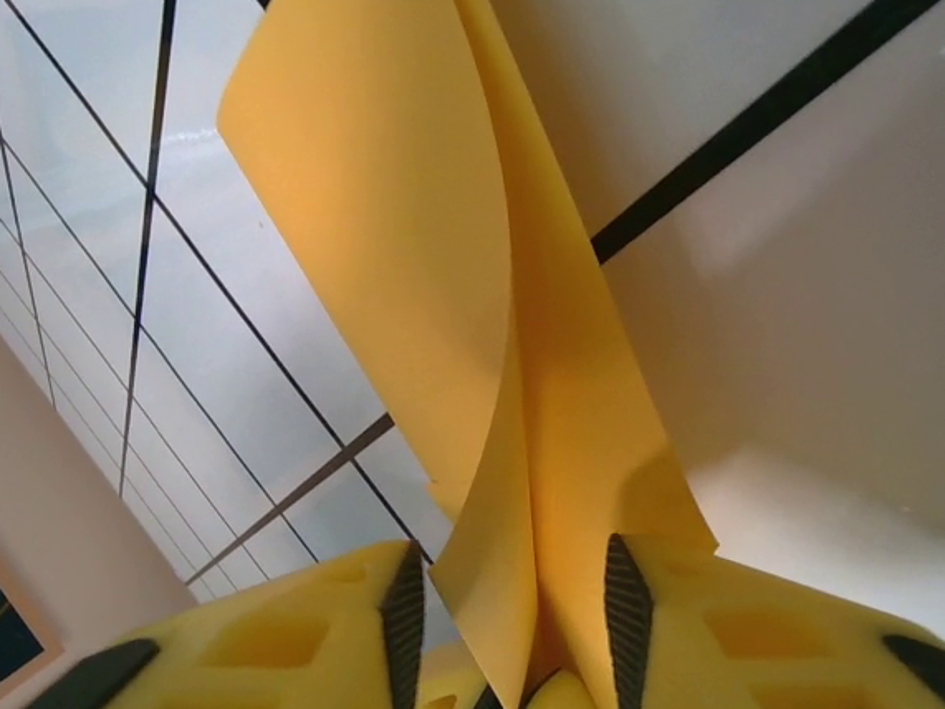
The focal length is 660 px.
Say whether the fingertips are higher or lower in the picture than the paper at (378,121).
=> lower
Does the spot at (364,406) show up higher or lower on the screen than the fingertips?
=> higher
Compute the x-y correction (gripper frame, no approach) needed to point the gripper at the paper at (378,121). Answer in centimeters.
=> 2 centimeters to the left, then 5 centimeters up
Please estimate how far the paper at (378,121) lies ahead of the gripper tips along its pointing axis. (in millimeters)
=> 45 millimeters
